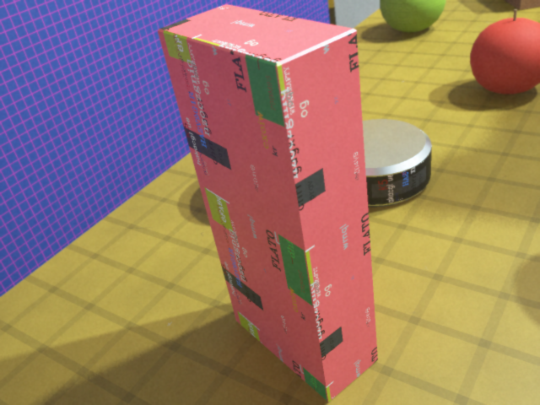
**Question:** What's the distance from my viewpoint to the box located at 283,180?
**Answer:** around 21.2 cm

